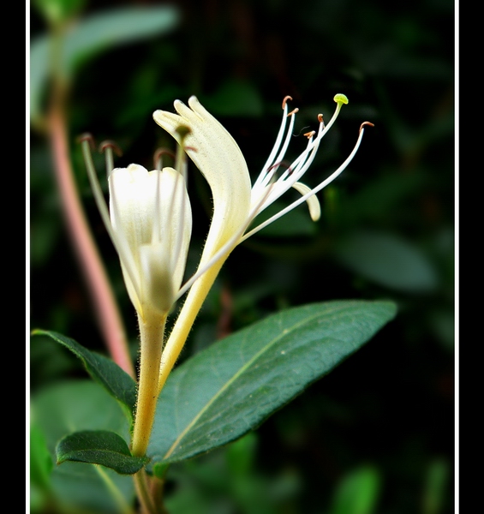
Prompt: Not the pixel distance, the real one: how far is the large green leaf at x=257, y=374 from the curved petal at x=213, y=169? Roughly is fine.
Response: They're about 0.03 metres apart.

